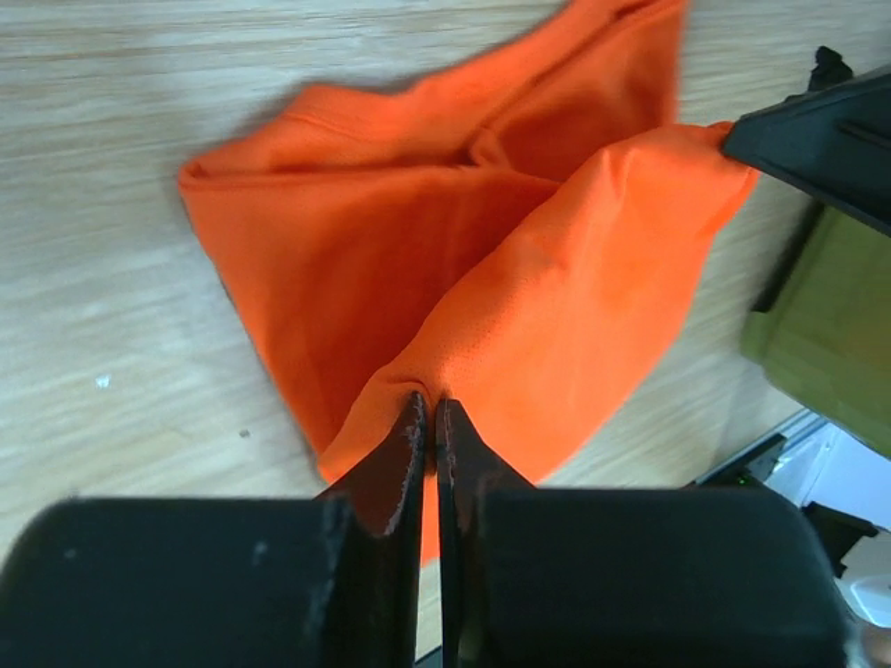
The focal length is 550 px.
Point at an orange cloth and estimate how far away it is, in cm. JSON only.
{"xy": [487, 235], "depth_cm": 22.0}
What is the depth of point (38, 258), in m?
0.158
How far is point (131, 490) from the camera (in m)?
0.210
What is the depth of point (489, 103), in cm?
20.8
